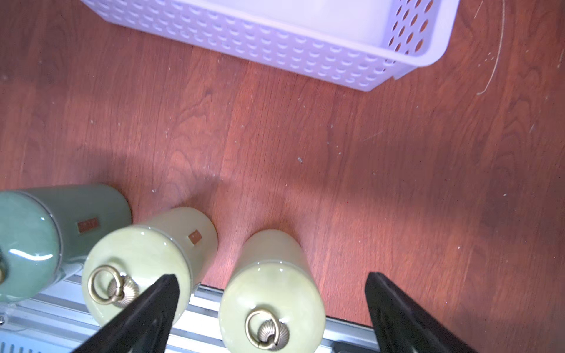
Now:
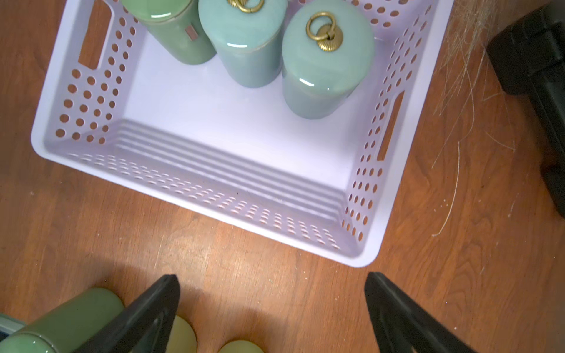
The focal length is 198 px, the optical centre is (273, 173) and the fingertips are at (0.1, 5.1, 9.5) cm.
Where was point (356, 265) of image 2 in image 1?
[421, 64]
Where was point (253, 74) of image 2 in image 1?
out of view
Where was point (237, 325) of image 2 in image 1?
[263, 213]
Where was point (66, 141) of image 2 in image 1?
out of view
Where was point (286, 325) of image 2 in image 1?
[320, 207]
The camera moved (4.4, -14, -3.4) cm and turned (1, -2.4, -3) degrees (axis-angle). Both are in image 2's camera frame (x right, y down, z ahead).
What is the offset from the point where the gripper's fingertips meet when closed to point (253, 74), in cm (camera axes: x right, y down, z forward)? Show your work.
Match in image 1: out of view, so can't triangulate
Estimated depth ≈ 22.0 cm
Right of the camera ≈ -2.1 cm
Down from the camera ≈ -10.3 cm
From the fingertips = (right, down, depth) - fingertips = (-2.1, -10.3, 22.0) - (0.1, 5.1, 9.5) = (-2.2, -15.4, 12.5) cm
Is that point where the fingertips would close? no
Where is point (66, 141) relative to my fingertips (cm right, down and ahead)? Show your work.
Match in image 1: out of view, so can't triangulate
Estimated depth ≈ 20.6 cm
Right of the camera ≈ -21.6 cm
Down from the camera ≈ -3.1 cm
From the fingertips = (right, down, depth) - fingertips = (-21.6, -3.1, 20.6) - (0.1, 5.1, 9.5) = (-21.7, -8.2, 11.1) cm
Is that point where the fingertips would close? no
